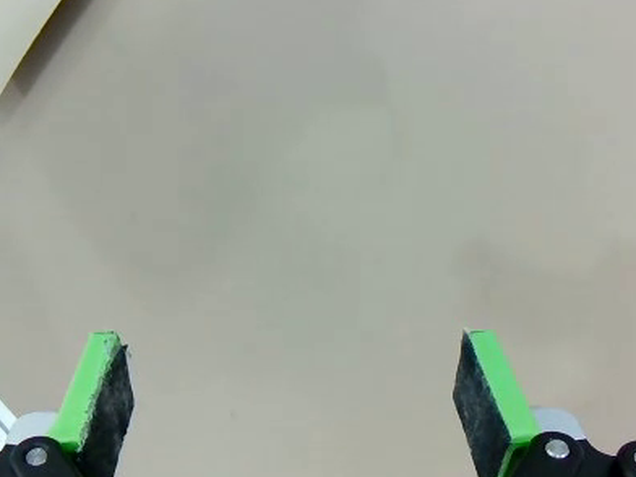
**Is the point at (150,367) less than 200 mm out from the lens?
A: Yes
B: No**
B

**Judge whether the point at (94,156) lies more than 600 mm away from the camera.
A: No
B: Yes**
A

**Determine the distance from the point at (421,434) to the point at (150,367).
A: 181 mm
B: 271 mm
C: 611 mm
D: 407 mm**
A

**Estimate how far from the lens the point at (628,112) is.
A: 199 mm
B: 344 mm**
B

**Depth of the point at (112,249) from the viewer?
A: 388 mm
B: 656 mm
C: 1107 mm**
A

